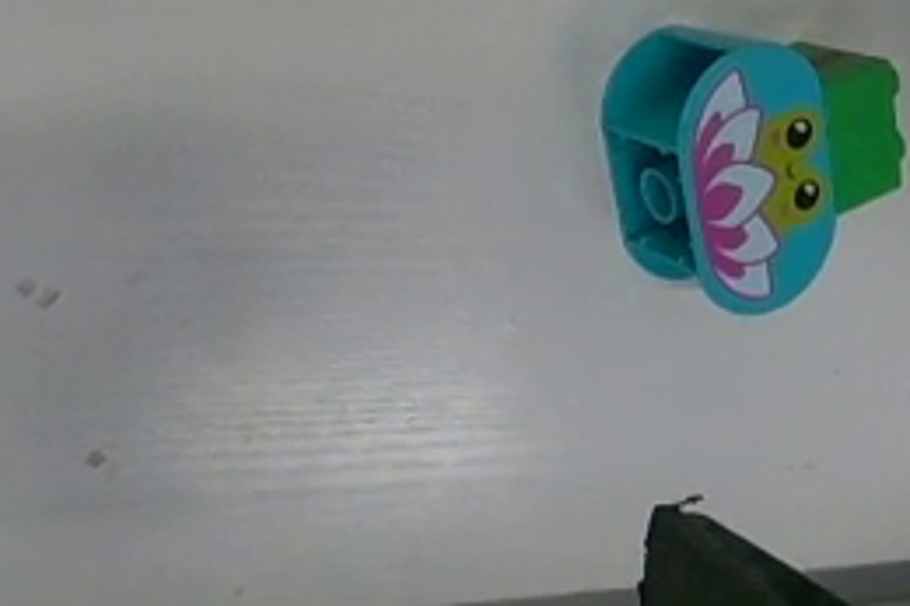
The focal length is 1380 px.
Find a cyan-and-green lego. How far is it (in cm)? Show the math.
Pixel: (743, 138)
Edge pixels: (606, 157), (884, 193)
Apparent size = √((884 − 606)² + (193 − 157)²) = 280 px
Real size ≈ 6.5 cm
Depth = focal length × real size ÷ apparent size = 1380 × 6.5 ÷ 280 = 32.0 cm
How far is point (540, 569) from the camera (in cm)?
36.1
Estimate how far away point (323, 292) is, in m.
0.310
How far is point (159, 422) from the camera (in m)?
0.306
